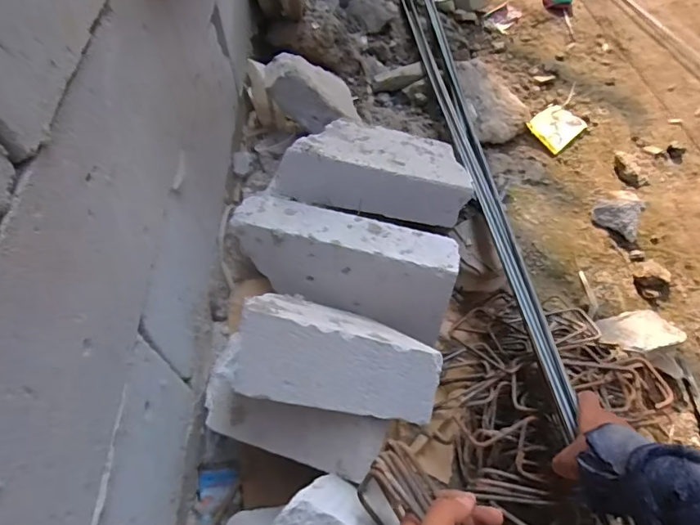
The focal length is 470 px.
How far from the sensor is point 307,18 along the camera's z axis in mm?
1107

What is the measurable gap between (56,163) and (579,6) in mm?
1368

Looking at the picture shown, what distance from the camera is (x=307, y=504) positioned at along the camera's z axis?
0.375m

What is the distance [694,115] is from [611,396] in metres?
0.769

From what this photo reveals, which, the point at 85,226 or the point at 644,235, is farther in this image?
the point at 644,235

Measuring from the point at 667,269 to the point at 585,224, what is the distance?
0.502 ft

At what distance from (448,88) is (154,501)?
86.5cm

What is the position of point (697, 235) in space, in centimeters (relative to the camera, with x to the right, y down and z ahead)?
(63.8, -4.9, 86.1)

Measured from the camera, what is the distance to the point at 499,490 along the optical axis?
1.842ft

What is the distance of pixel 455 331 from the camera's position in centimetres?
73.9

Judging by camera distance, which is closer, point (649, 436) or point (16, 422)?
point (16, 422)

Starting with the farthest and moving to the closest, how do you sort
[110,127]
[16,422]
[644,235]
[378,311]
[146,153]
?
[644,235]
[378,311]
[146,153]
[110,127]
[16,422]

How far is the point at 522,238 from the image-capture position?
0.845 m

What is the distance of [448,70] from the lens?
1014 mm

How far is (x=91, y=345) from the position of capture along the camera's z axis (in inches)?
14.78

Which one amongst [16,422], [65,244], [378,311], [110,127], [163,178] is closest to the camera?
[16,422]

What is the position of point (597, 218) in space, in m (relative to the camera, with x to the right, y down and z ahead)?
(0.464, -0.082, 0.880)

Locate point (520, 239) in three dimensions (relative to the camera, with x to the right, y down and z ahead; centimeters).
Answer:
(30.7, -4.2, 84.5)

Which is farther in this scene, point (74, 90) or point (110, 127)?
point (110, 127)

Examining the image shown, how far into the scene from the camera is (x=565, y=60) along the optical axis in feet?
3.718

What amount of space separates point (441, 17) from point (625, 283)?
799 mm

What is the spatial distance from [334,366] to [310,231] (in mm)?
223

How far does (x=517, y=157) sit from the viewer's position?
96.4 centimetres
